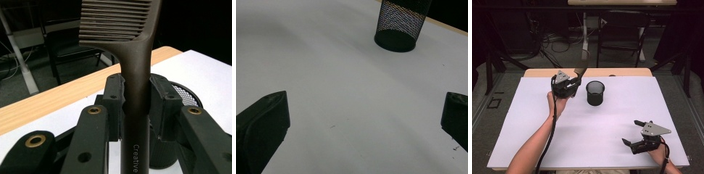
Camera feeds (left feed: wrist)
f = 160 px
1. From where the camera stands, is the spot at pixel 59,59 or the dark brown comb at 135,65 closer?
dark brown comb at 135,65
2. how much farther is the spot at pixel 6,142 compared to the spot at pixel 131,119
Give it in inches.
6.5
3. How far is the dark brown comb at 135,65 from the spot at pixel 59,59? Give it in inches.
38.3
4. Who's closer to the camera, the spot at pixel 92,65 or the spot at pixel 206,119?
spot at pixel 206,119
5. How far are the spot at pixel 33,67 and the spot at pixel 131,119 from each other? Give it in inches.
68.5
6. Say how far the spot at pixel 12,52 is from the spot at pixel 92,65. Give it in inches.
30.9
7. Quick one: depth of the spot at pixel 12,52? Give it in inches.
62.2
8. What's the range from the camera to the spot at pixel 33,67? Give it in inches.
63.5
